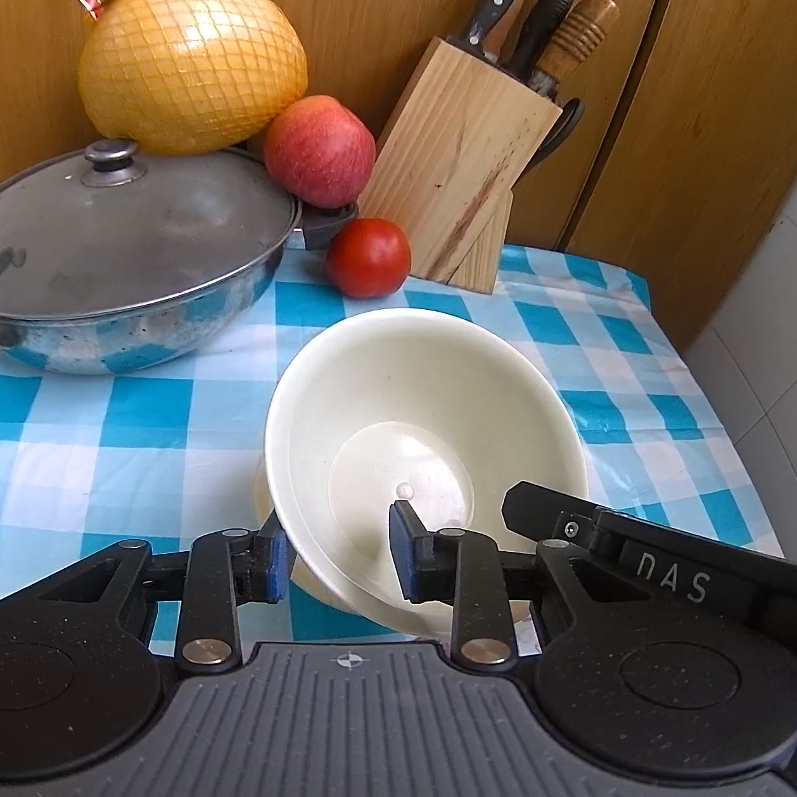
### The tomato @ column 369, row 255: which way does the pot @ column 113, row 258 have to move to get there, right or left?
right

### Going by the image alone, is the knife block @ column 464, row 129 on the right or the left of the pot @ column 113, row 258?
right

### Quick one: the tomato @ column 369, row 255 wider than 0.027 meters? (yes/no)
Yes.

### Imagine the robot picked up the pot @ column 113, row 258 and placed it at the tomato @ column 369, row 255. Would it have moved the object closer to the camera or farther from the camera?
farther

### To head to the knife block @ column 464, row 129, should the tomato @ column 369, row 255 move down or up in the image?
up

